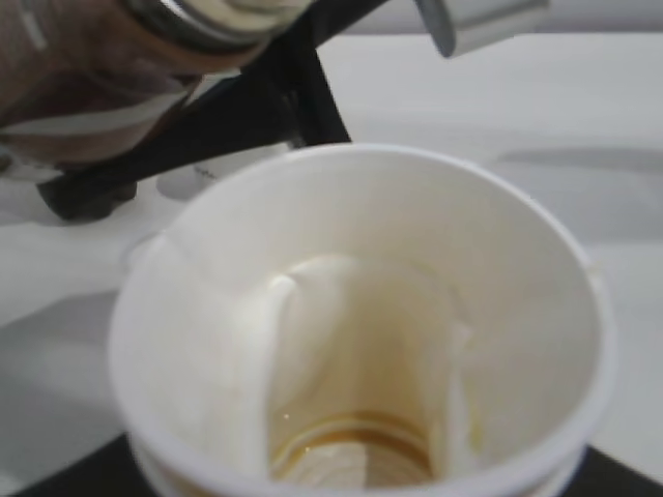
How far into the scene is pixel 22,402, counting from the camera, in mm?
225 mm
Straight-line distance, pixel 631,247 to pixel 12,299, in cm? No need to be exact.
34 cm
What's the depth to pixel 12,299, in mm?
285 mm
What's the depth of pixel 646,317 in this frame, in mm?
237 mm
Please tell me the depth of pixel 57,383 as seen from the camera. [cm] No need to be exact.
23 cm
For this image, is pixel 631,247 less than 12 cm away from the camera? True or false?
false
